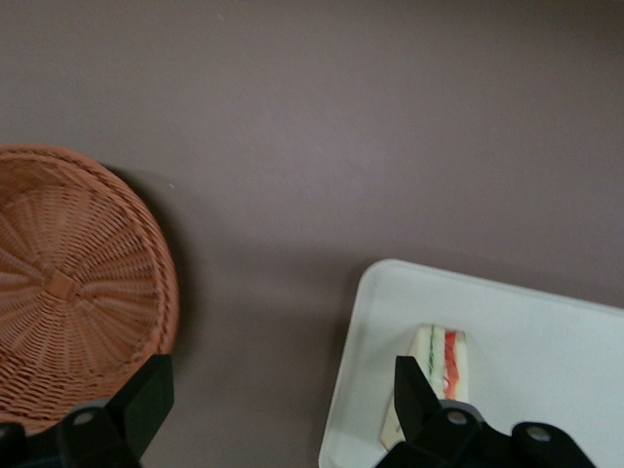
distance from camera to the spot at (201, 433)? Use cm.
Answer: 43.2
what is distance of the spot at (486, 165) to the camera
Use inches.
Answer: 15.0
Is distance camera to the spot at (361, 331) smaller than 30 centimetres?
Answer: no
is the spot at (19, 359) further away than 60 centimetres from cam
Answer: no
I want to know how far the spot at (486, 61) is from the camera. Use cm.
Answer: 37.2
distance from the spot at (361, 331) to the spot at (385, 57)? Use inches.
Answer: 11.2
